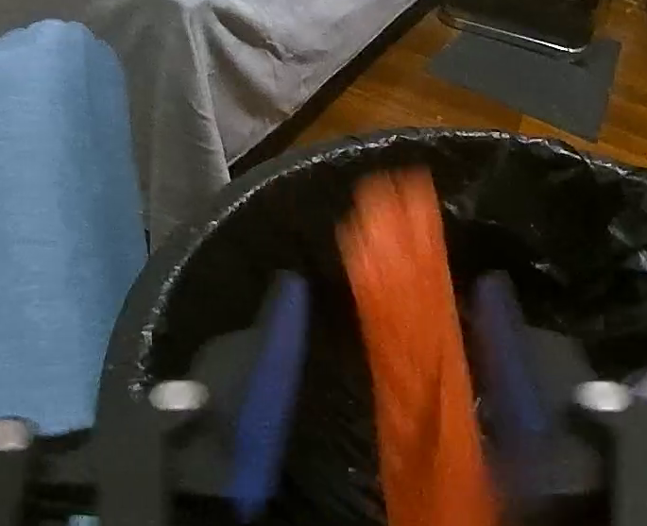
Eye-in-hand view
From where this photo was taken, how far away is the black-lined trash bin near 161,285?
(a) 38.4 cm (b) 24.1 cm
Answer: b
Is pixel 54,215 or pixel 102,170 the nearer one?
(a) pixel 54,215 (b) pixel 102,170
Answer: a
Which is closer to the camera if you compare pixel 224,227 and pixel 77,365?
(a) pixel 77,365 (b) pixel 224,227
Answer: a
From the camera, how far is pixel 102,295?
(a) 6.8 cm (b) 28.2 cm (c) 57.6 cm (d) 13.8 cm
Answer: b
